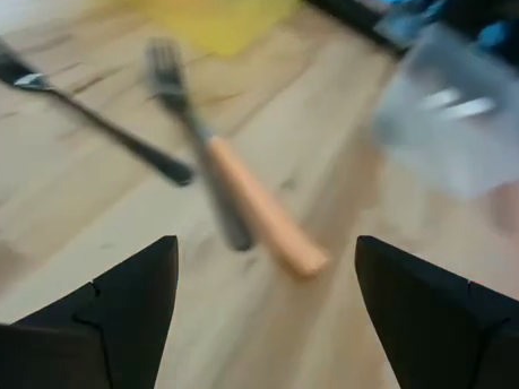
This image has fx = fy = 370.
For alignment with the dark fork at 87,113, is a rightward move of the end effector required?
Answer: No.
Tell me how far into the scene the orange-handled fork at 253,208 sits, measured from the camera. Roughly is fine. Say it as you would aloud.
Answer: Twenty-three centimetres.
How much further along its pointing direction must the tool tip go to reach the level of the dark fork at 87,113? Roughly is fine. Say it as you would aloud.
Answer: Fourteen centimetres.
